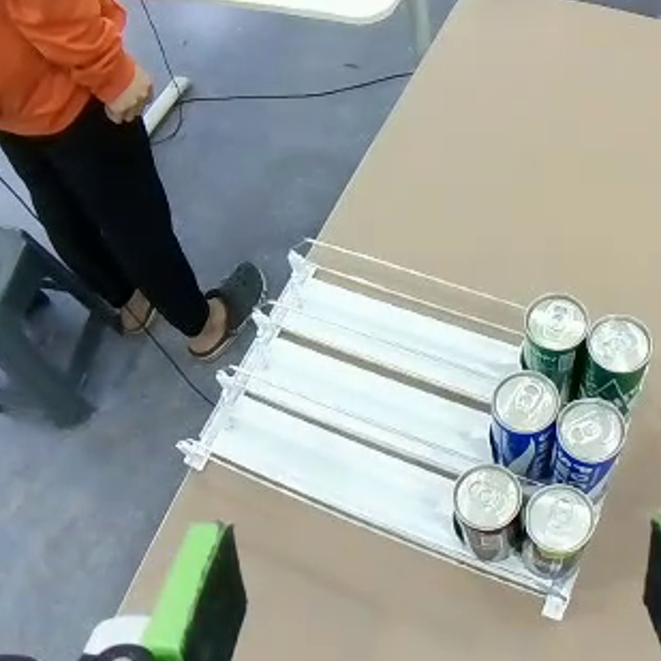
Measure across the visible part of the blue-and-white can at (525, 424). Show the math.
Real span ≈ 4.6 cm
Opposite edges: (494, 420), (555, 429)
Span in pixels = √((555 - 494)² + (429 - 420)²) = 62 px
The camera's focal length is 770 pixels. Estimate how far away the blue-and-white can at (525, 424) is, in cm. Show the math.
Distance from the camera = focal length · real span / span in pixels = 770 · 4.6 / 62 = 57.1 cm
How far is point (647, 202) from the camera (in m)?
0.837
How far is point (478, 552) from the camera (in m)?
0.612
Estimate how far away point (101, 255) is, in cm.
158.0
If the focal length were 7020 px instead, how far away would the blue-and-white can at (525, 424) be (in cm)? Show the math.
Distance from the camera = focal length · real span / span in pixels = 7020 · 4.6 / 62 = 520.8 cm
